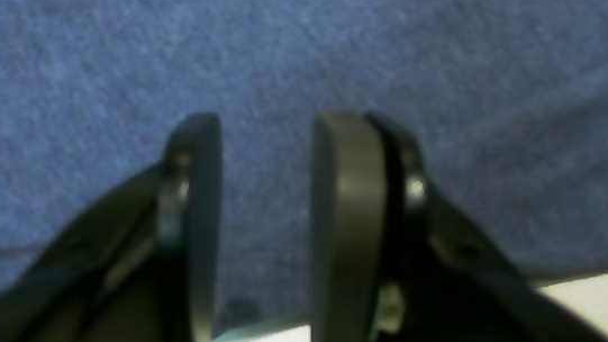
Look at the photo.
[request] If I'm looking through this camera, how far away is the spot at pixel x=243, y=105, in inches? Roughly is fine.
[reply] Around 8 inches.
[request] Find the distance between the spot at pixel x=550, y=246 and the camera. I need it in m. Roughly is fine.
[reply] Around 0.21 meters.
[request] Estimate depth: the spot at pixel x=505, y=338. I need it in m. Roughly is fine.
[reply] Around 0.07 meters.
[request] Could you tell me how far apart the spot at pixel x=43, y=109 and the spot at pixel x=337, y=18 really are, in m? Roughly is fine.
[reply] Around 0.11 meters.
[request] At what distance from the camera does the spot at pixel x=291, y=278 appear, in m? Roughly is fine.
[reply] Around 0.19 meters.
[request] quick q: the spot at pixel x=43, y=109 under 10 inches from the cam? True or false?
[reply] True.
